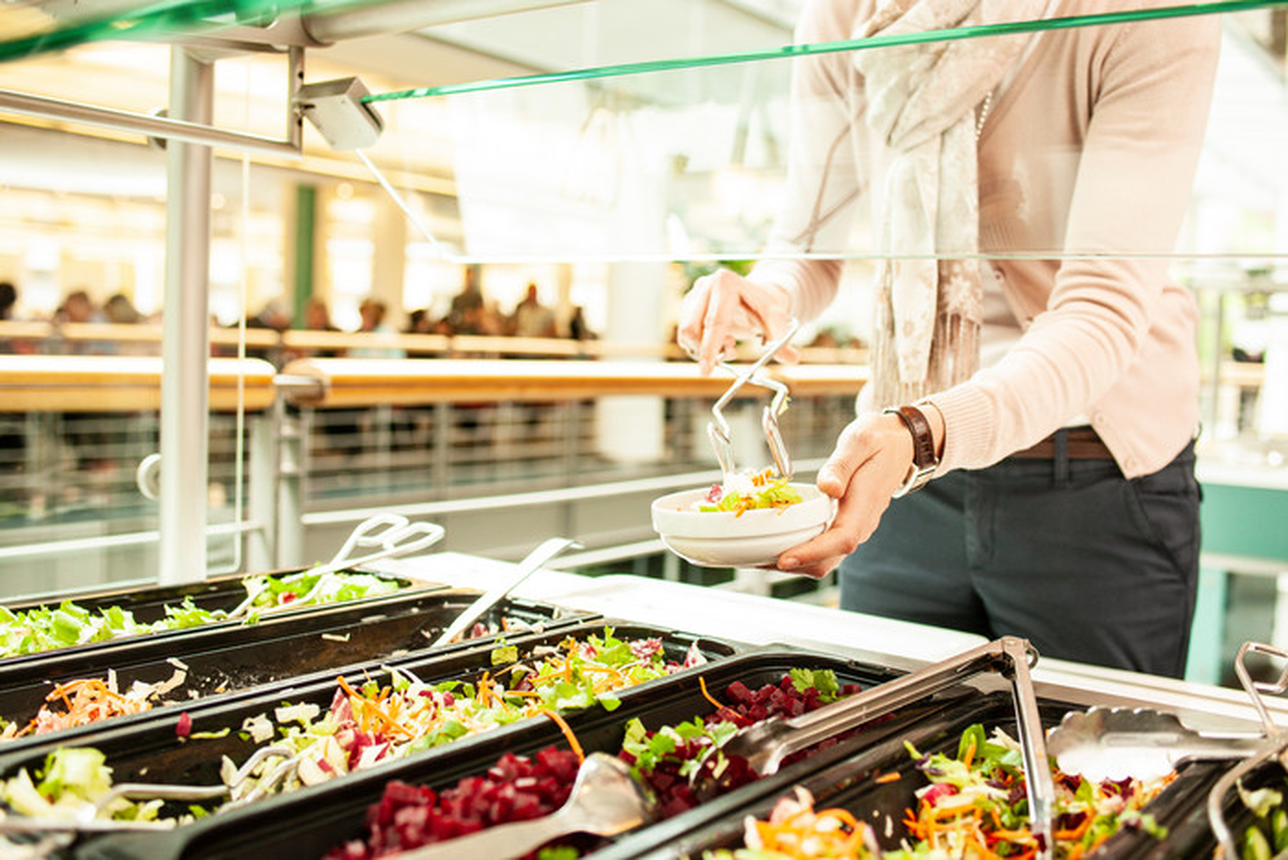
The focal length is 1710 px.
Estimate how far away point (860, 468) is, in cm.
138.4
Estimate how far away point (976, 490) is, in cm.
174.7
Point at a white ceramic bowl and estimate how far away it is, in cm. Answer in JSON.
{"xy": [738, 529], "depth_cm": 129.7}
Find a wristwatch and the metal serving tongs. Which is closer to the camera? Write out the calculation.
Wristwatch: pixel (919, 450), depth ≈ 142.4 cm
Metal serving tongs: pixel (363, 538), depth ≈ 169.4 cm
Depths: 142.4 < 169.4
Answer: wristwatch
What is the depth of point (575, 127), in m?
1.48
